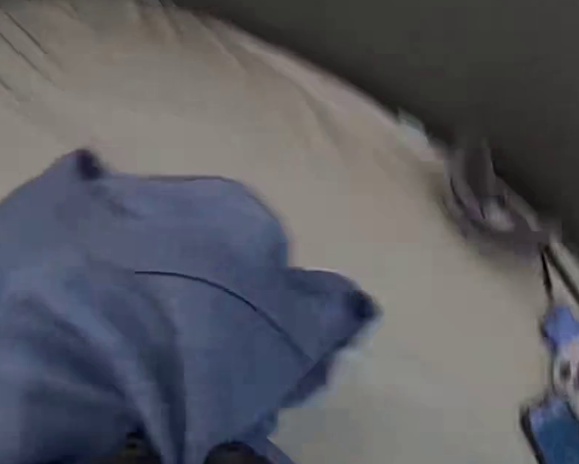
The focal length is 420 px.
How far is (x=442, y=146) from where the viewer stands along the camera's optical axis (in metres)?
0.622

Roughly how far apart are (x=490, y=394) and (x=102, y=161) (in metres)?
0.456

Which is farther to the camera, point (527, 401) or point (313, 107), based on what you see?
point (313, 107)

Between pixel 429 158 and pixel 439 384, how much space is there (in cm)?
35.2

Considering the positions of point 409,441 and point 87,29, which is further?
point 87,29

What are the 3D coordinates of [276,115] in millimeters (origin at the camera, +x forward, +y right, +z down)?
(572, -14, -162)

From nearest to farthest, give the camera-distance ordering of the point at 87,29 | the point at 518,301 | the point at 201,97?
the point at 518,301
the point at 201,97
the point at 87,29

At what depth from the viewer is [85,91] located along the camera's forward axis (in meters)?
0.510

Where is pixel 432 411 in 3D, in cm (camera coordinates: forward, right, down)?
(32.2, 12.6, 14.5)

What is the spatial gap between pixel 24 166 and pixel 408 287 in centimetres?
41.9

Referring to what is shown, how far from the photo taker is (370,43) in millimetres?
629

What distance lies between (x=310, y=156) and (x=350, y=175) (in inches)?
2.15

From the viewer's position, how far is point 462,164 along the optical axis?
0.525 metres

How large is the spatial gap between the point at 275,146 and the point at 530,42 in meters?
0.373

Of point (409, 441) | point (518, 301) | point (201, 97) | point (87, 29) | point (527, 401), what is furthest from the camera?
point (87, 29)

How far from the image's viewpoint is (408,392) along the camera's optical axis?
1.077 feet

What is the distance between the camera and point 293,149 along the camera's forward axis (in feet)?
1.715

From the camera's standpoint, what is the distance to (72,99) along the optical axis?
489 millimetres

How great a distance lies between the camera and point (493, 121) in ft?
1.829

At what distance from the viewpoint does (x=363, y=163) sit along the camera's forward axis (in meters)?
0.539

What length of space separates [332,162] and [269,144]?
8.2cm

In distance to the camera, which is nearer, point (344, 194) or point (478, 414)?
point (478, 414)

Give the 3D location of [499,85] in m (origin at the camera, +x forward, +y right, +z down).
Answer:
(0.528, 0.300, -0.199)
